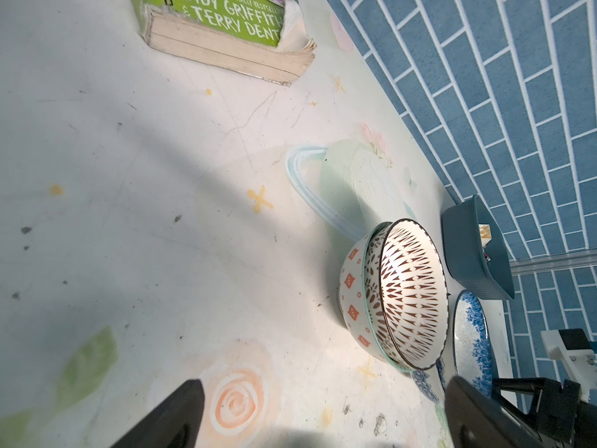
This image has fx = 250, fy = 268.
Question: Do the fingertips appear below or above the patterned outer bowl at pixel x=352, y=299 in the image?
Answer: below

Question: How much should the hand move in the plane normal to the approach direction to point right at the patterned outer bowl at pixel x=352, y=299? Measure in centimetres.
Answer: 2.2 to the right / 3.5 down

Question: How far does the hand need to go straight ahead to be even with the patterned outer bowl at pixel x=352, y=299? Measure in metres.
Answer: 0.087

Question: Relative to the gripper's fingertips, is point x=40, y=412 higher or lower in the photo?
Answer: lower

